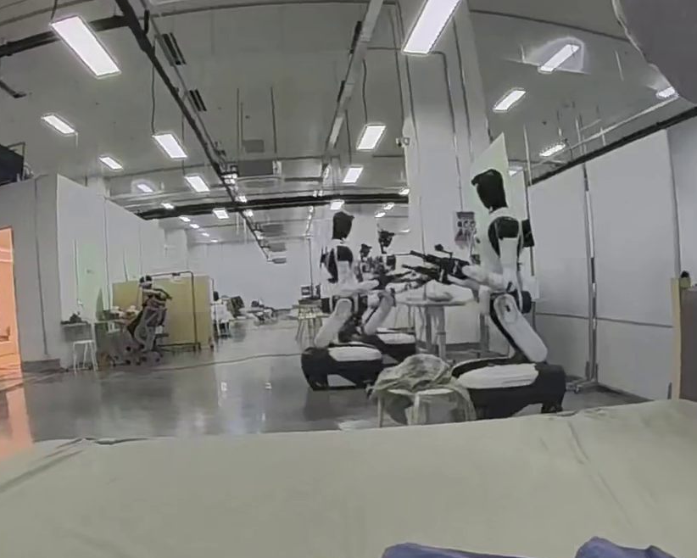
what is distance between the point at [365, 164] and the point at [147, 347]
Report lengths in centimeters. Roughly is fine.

about 512 centimeters

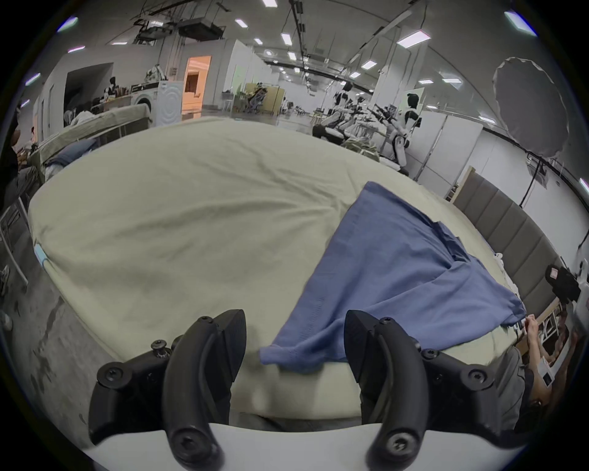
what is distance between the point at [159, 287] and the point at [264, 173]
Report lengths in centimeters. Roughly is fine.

about 27 centimeters

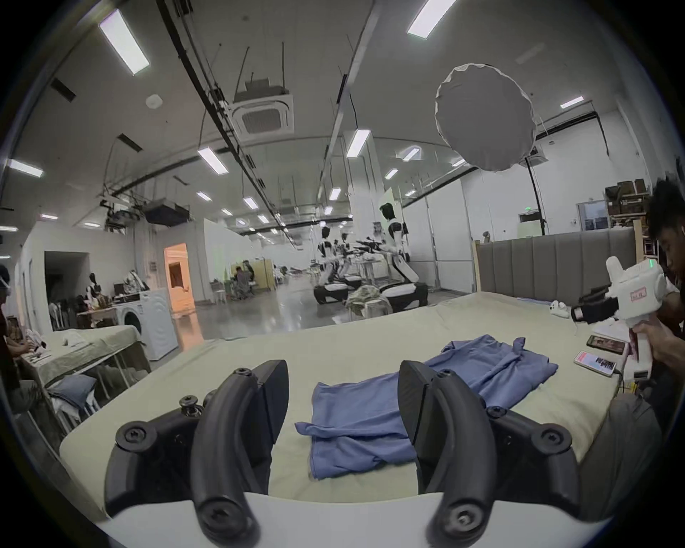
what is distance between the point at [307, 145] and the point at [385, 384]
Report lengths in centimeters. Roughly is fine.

about 767 centimeters

